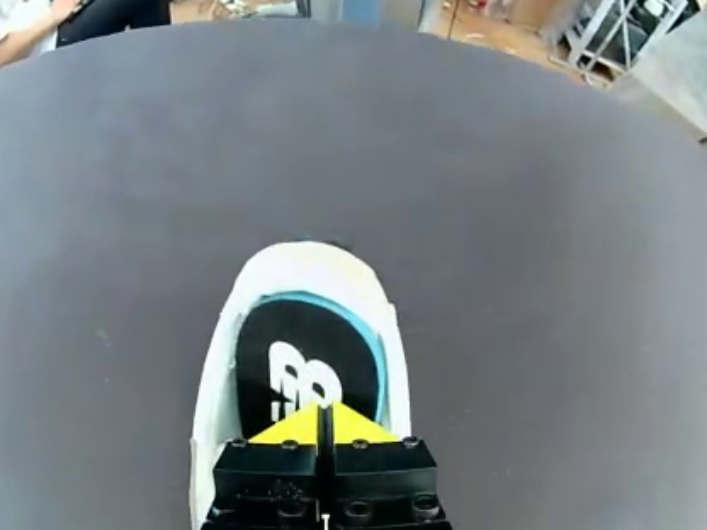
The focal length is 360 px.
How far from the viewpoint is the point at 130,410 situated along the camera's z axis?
7.74 inches

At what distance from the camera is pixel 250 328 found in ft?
0.410

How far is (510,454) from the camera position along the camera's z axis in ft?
0.670

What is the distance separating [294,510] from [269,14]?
1201mm

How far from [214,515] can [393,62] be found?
0.351 m

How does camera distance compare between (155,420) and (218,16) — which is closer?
(155,420)

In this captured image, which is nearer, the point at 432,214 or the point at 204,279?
the point at 204,279

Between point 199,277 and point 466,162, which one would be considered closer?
point 199,277

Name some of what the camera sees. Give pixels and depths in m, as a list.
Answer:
- insole (298, 359): 0.122 m

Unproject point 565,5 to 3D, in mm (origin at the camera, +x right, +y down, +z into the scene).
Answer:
(1126, -1324, 1249)

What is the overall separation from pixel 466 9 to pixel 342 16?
1405mm

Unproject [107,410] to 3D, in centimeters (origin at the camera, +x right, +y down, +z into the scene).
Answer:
(-17.0, 10.3, 19.4)

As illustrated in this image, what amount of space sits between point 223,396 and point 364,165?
19.4cm

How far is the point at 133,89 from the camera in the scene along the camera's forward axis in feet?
0.917

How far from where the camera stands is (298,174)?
0.257 m

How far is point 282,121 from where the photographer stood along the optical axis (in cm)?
27.1

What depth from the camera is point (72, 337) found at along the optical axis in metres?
0.207

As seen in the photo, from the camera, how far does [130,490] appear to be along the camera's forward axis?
0.584 ft
